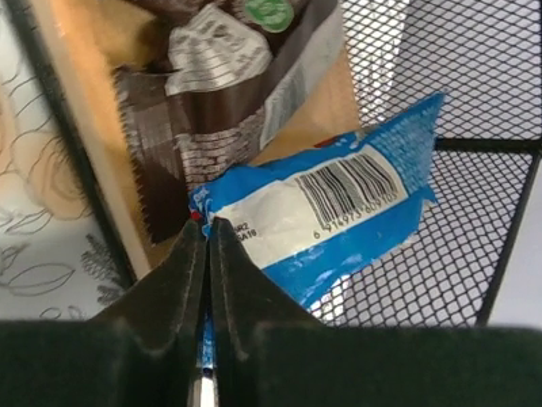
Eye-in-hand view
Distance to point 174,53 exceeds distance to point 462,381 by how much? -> It's 0.104 meters farther away.
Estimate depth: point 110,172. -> 0.140 meters or so.
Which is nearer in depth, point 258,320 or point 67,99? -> Point 258,320 is nearer the lens.
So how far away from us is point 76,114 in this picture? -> About 0.133 meters from the camera.
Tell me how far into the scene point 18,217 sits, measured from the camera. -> About 0.135 meters from the camera.
